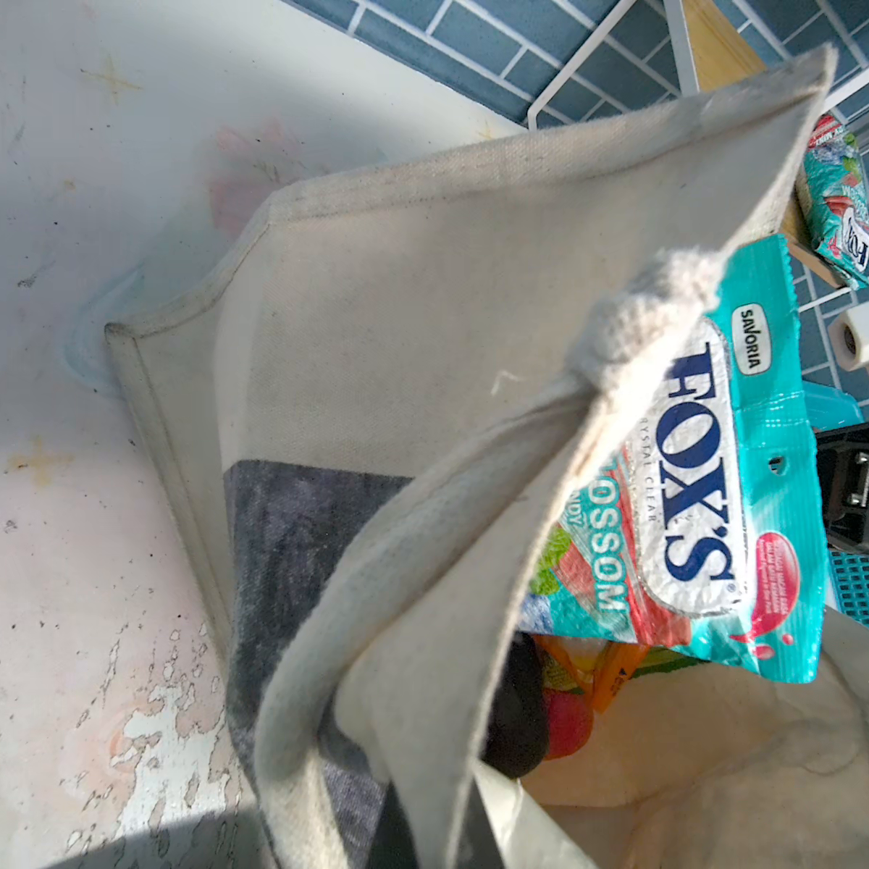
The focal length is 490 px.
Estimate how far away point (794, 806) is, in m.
0.212
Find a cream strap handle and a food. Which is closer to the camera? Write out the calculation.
Cream strap handle: pixel (613, 363), depth ≈ 6.7 cm
Food: pixel (830, 185), depth ≈ 43.9 cm
Compare the depths: 6.7 < 43.9
Closer: cream strap handle
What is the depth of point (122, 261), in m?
0.278
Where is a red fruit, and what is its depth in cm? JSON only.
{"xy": [570, 713], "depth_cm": 25.1}
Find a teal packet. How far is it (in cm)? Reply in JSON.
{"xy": [686, 547], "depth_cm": 14.9}
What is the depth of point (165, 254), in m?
0.292
